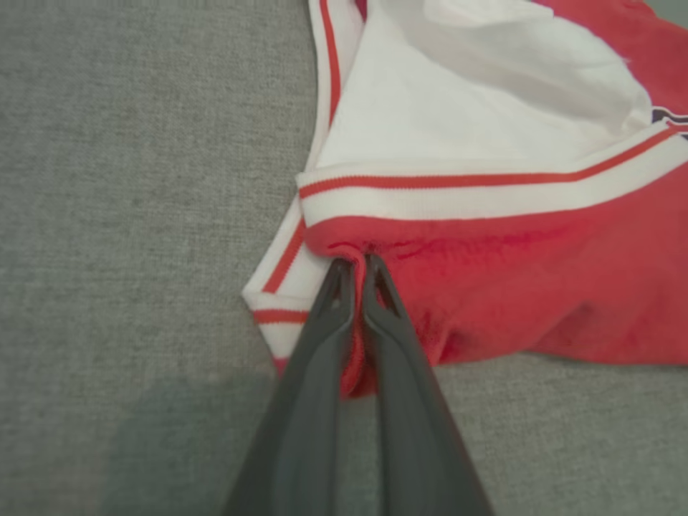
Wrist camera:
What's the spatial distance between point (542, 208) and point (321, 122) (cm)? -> 7.7 cm
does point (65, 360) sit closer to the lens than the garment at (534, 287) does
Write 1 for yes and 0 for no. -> 1
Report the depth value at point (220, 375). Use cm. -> 8.5 cm
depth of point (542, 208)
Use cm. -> 10.9 cm
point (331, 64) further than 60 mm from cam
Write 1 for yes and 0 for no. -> 1
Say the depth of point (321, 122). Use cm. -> 11.5 cm
